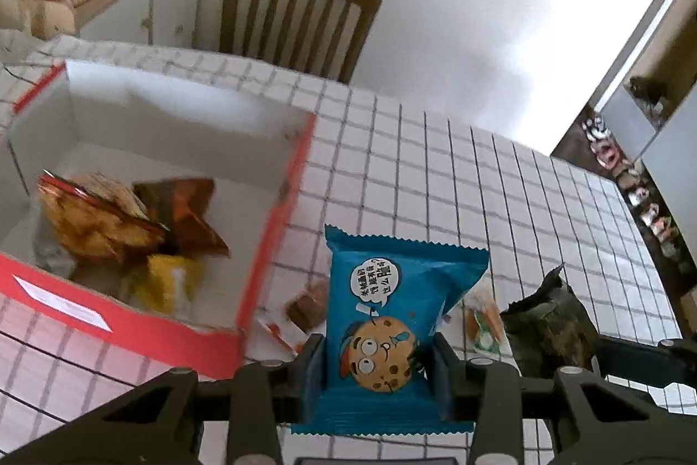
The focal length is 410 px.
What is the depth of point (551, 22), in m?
1.00
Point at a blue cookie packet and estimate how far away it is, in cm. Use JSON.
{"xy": [391, 289], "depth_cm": 13.2}
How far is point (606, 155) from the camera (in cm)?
237.0
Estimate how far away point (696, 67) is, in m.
2.02
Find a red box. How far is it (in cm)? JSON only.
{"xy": [131, 125], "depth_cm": 35.0}
